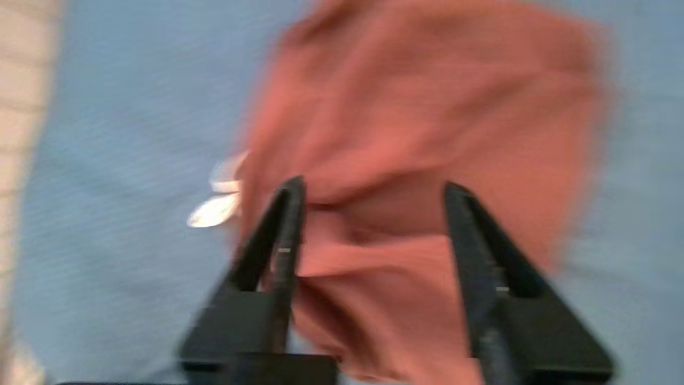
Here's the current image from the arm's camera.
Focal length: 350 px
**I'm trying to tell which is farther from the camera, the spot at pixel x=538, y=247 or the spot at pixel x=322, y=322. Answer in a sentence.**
It would be the spot at pixel x=538, y=247.

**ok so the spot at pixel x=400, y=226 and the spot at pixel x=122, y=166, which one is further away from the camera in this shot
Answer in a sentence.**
I think the spot at pixel x=122, y=166.

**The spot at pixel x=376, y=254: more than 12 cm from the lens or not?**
Yes

